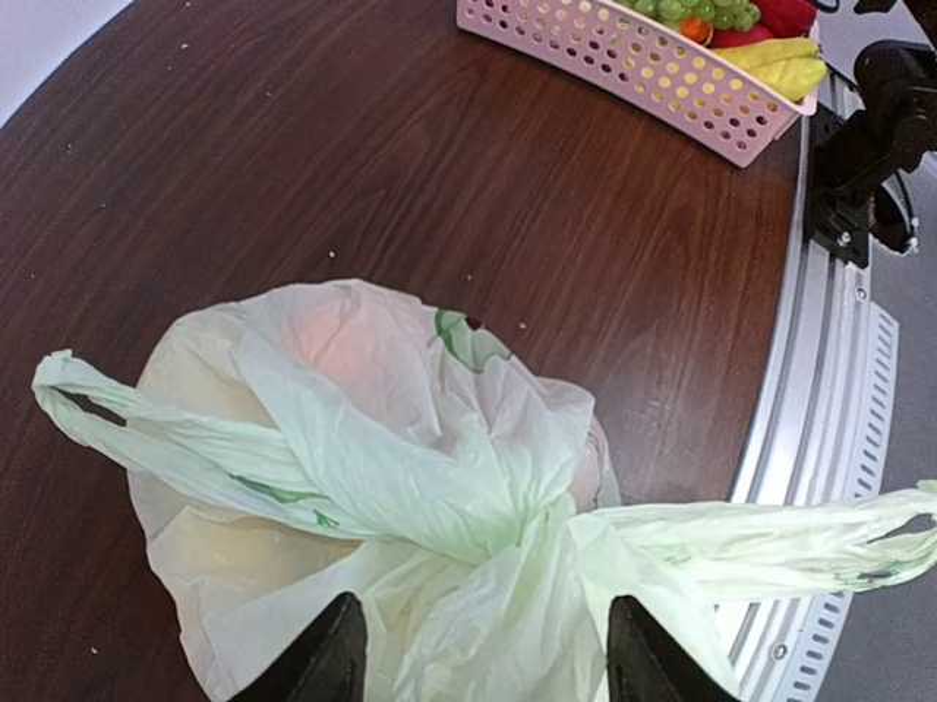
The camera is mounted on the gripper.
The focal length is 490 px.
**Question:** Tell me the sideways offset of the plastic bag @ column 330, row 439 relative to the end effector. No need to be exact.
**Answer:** 5 centimeters to the left.

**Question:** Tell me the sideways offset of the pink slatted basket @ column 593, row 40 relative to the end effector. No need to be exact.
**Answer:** 8 centimeters to the right.

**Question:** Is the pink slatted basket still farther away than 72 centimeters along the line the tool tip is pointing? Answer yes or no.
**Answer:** No.

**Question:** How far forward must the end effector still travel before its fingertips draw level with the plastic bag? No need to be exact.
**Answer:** 6 centimeters.

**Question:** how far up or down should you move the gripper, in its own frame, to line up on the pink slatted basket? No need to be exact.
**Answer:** 18 centimeters up.

